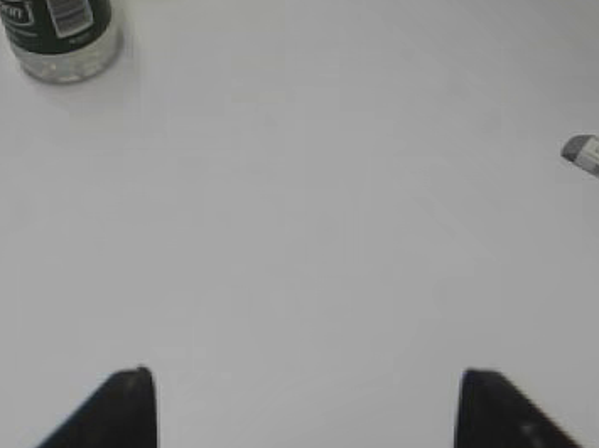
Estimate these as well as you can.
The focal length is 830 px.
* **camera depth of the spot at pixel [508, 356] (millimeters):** 375
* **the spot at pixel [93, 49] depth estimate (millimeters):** 450
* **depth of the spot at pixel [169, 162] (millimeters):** 432
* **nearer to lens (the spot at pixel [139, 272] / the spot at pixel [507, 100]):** spot at pixel [139, 272]
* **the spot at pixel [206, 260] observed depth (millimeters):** 400
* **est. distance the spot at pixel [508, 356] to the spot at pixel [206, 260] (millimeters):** 147
